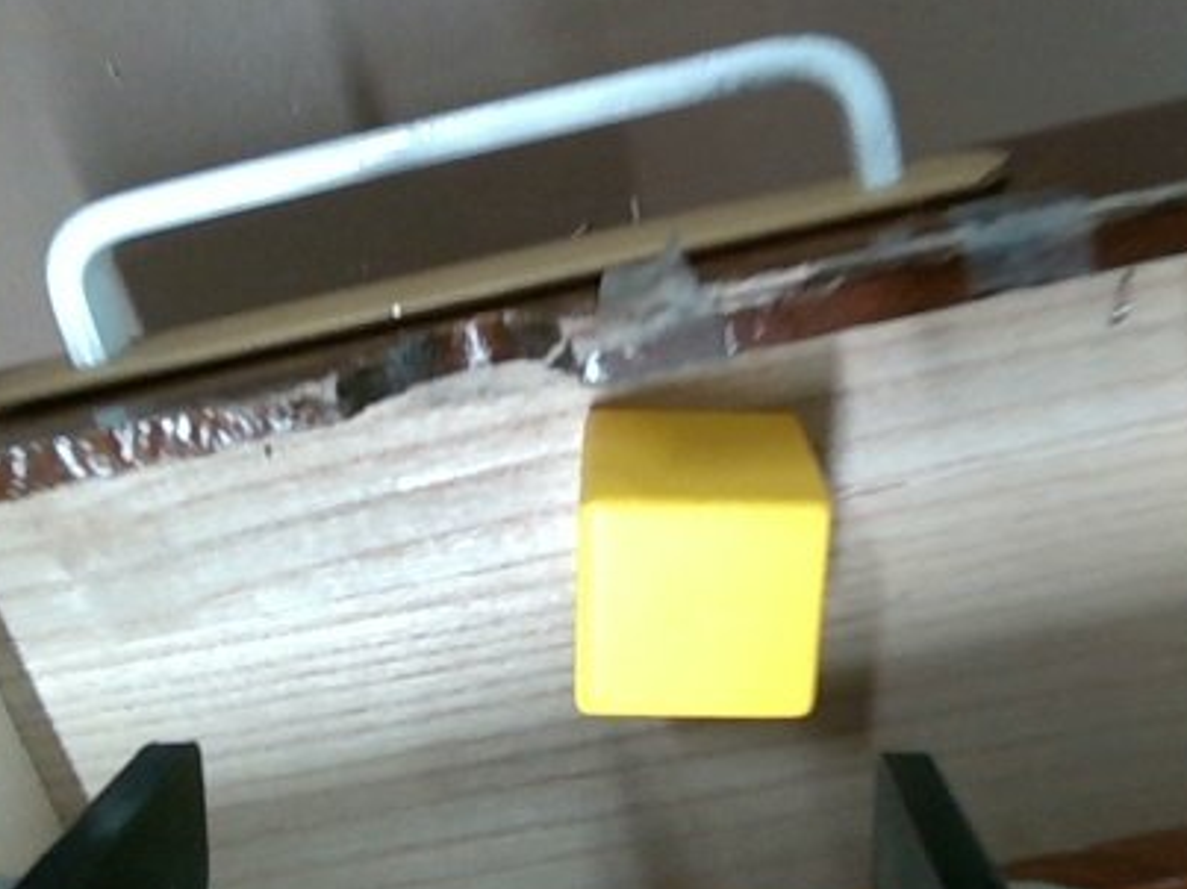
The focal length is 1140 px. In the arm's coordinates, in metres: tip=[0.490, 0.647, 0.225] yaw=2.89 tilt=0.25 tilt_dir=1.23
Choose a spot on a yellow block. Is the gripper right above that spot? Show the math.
Yellow block: at (699, 504)
Going straight down, the gripper lands at: (572, 563)
Gap right in the picture ≈ 0.025 m
Gap up in the picture ≈ 0.013 m
Picture right, in the arm's axes = (cos(yaw), sin(yaw)) = (cos(2.89), sin(2.89)) = (-0.969, 0.249)
Picture up, in the arm's axes = (-sin(yaw), cos(yaw)) = (-0.249, -0.969)
Move = gap right × picture right + gap up × picture up = 0.025 × (-0.969, 0.249) + 0.013 × (-0.249, -0.969) = (-0.027, -0.006) m
Target = tip + move = (0.490, 0.647) + (-0.027, -0.006) = (0.463, 0.641) m
Length of the move = √((-0.027)² + (-0.006)²) = 0.028 m
Lined up (within 0.02 m)? 0.028 ≥ 0.02, so no
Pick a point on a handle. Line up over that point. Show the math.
Handle: at (98, 322)
Going straight down, the gripper lands at: (572, 563)
Gap right in the picture ≈ -0.095 m
Gap up in the picture ≈ 0.042 m
Picture right, in the arm's axes = (cos(yaw), sin(yaw)) = (cos(2.89), sin(2.89)) = (-0.969, 0.249)
Picture up, in the arm's axes = (-sin(yaw), cos(yaw)) = (-0.249, -0.969)
Move = gap right × picture right + gap up × picture up = -0.095 × (-0.969, 0.249) + 0.042 × (-0.249, -0.969) = (0.082, -0.064) m
Target = tip + move = (0.490, 0.647) + (0.082, -0.064) = (0.572, 0.583) m
Length of the move = √(0.082² + (-0.064)²) = 0.104 m
Already lined up (within 0.02 m)? 0.104 ≥ 0.02, so no
